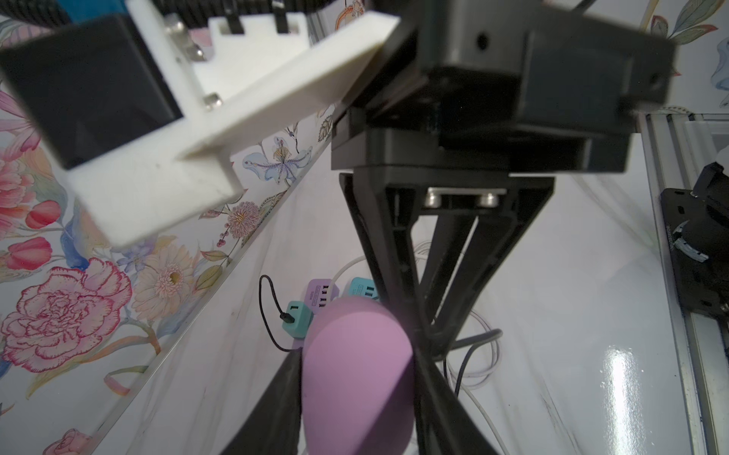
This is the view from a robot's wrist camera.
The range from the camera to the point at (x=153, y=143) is 6.1 cm.
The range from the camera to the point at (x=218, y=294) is 54.1 cm.
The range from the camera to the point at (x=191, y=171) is 6.5 cm.
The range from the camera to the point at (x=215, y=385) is 42.2 cm.
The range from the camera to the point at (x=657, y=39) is 5.5 cm.
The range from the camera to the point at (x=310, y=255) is 53.6 cm.
